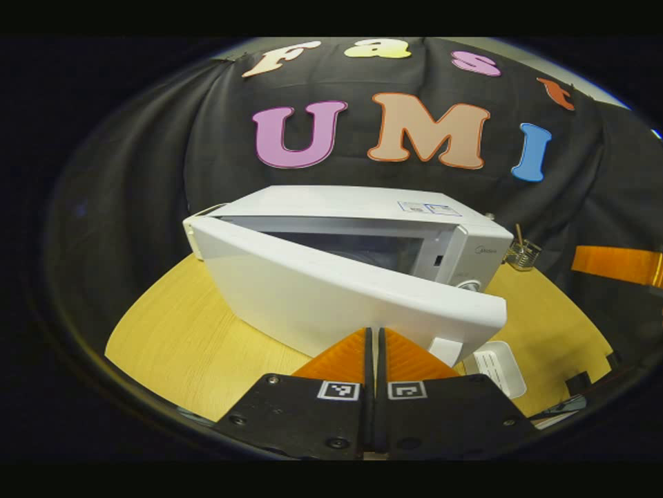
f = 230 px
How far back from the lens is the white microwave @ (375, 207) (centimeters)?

About 29.3 cm.

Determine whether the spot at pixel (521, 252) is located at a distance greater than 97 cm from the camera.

No.

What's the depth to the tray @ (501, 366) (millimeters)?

About 228 mm.

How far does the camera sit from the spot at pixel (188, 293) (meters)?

About 0.458 m.

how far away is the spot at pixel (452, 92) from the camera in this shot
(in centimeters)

About 43.5 cm.

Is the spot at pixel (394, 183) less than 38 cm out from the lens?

No.

